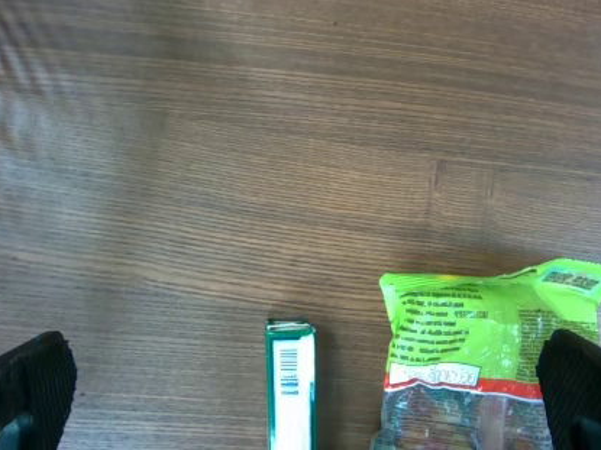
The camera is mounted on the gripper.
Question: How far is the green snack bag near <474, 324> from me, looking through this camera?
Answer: Approximately 24.1 cm.

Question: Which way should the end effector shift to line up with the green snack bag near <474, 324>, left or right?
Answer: Right.

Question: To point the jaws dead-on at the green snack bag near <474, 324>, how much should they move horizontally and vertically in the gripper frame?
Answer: Right 8.5 cm; down 9.6 cm.

